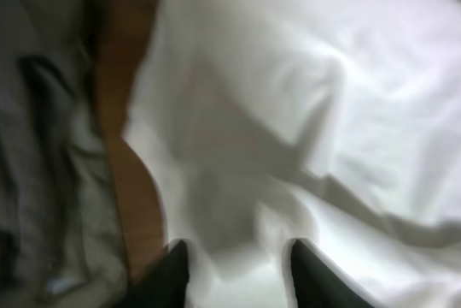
how much left or right till im lined up with the white cloth @ x=318, y=128 6.3 cm to the right
What forward advance puts the fingertips level with the white cloth @ x=318, y=128? approx. 13.8 cm
